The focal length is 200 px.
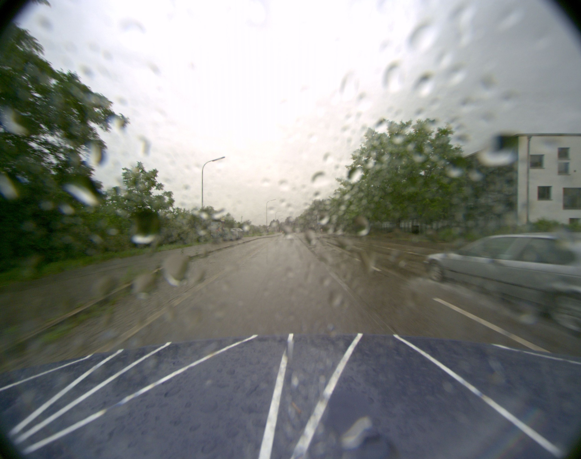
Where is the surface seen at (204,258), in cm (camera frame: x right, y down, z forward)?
(-541, 163, 1267)

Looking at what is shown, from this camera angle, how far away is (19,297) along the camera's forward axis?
477cm

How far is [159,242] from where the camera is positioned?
60.3 feet

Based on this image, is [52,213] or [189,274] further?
[52,213]

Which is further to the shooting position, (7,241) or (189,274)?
(7,241)

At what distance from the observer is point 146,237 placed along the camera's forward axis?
18.5 m

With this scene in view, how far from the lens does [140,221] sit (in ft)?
60.7

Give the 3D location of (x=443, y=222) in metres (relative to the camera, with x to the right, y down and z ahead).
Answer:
(22.08, -1.29, 29.68)

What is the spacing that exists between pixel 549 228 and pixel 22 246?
25.9 m

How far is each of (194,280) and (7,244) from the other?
939 cm

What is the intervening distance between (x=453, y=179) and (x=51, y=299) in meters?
28.9

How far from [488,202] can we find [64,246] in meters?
36.9

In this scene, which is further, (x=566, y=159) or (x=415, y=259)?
(x=566, y=159)

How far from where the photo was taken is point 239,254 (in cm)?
1417

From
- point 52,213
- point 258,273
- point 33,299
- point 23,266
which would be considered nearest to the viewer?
point 33,299

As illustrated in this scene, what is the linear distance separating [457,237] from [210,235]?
89.9 feet

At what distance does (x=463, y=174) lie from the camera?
2181 centimetres

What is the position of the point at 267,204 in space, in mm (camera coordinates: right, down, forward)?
(-6020, -6672, 50560)

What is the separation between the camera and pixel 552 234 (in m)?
11.3

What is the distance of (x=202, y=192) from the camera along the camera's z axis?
20.6 metres

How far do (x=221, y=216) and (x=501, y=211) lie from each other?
115 ft

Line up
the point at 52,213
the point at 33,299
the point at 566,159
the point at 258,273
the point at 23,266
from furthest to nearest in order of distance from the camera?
the point at 566,159 > the point at 52,213 > the point at 23,266 > the point at 258,273 > the point at 33,299

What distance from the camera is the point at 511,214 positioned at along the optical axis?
2049 cm
